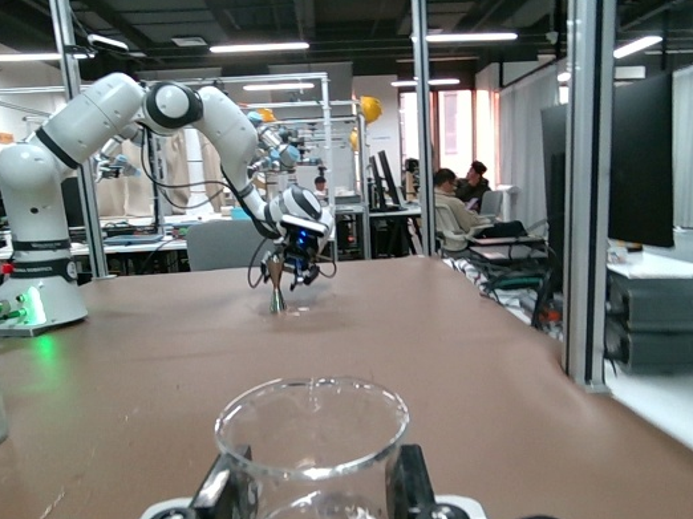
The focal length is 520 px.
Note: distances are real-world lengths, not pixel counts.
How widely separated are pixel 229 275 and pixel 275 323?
66.2 cm

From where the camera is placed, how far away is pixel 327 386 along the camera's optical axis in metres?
0.163

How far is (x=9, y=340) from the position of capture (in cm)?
106.3

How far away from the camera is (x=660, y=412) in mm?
600

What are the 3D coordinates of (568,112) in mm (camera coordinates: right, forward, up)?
(270, 622, 178)

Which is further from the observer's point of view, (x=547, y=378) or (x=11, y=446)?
(x=547, y=378)

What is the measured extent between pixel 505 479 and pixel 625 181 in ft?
2.459

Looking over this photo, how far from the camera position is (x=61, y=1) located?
1682mm

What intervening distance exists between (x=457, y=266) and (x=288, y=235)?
2.029 feet

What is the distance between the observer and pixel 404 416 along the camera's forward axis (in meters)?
0.146

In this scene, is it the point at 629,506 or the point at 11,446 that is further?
the point at 11,446

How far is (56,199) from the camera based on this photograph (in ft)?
3.608

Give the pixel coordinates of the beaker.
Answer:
(315, 482)

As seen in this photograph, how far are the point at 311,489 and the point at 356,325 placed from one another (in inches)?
34.83

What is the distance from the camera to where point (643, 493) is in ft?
1.438

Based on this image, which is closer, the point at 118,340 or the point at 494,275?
the point at 118,340

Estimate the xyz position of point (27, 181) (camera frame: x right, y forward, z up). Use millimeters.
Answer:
(-640, 1041, 156)

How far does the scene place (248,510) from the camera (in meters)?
0.130
